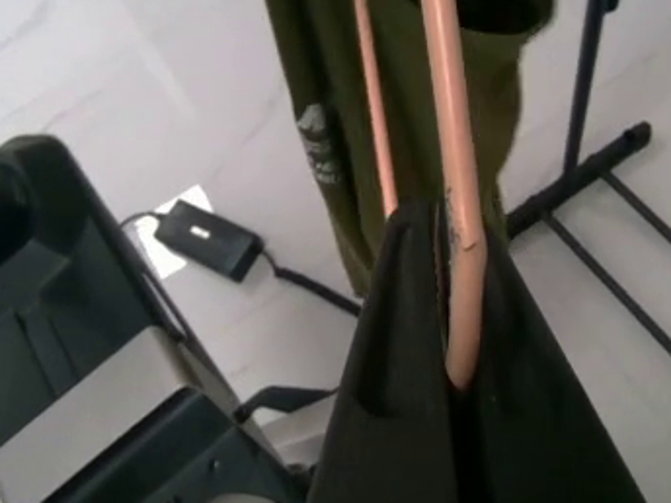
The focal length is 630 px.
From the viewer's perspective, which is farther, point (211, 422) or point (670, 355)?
point (670, 355)

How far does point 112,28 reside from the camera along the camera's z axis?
61.41 inches

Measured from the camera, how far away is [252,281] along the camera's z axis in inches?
47.76

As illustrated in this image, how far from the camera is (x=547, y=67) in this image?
4.209ft

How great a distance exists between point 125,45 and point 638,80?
1.160 meters

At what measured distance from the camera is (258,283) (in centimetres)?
120.9

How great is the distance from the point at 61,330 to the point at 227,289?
772 mm

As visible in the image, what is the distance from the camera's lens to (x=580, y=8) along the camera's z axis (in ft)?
4.327

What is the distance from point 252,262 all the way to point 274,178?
18.6 centimetres

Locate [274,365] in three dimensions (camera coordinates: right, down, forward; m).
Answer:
(-0.108, 0.203, 1.141)

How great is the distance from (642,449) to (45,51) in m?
1.561

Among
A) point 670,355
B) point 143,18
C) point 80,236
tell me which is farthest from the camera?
point 143,18

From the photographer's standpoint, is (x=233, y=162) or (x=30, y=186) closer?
(x=30, y=186)

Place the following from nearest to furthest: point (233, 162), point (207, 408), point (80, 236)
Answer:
point (207, 408) < point (80, 236) < point (233, 162)

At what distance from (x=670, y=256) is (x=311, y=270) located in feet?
2.119

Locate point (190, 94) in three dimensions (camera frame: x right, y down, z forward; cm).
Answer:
(-32.1, -35.1, 142.3)

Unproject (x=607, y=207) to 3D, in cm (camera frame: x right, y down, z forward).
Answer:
(50.4, -8.2, 113.2)

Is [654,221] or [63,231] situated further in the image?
[654,221]

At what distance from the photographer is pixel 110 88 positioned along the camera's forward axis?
1.482m

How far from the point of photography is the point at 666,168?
44.78 inches

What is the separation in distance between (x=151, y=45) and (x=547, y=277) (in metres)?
1.050

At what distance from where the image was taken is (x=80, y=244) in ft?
1.550

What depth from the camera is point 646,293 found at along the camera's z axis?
41.51 inches
